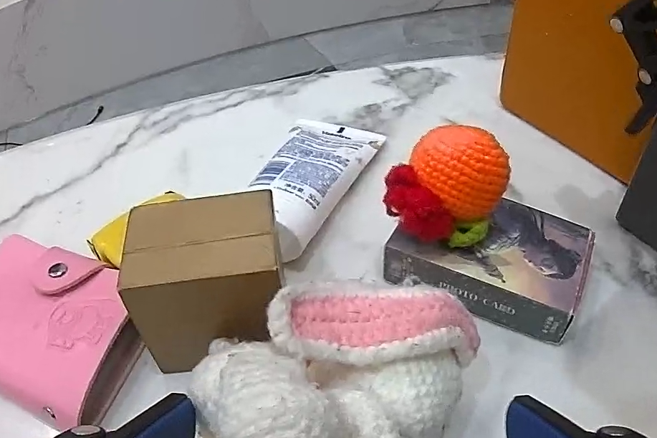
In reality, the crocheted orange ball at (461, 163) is 4.2 cm wide.
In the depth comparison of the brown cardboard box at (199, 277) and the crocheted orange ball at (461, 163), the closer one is the brown cardboard box.
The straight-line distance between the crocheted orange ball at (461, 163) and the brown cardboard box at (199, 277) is 11.3 cm.
